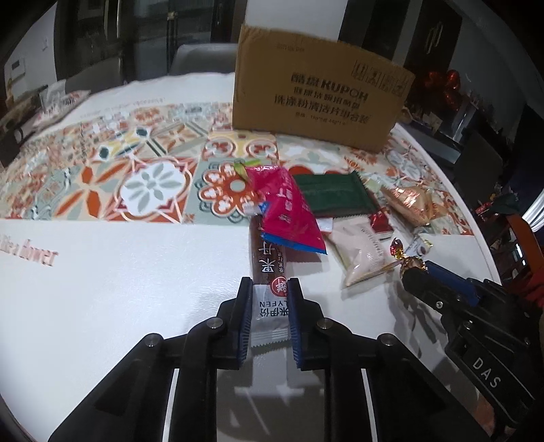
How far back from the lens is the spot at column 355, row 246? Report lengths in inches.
6.0 in.
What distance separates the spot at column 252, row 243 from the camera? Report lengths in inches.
5.6 in.
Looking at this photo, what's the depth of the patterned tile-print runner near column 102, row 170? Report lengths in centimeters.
19.3 cm.
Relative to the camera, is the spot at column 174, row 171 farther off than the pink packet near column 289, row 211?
Yes.
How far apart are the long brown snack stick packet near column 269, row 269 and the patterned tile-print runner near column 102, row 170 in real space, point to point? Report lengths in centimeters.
24.2 cm.
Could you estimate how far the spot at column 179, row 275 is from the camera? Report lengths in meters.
0.140 m.
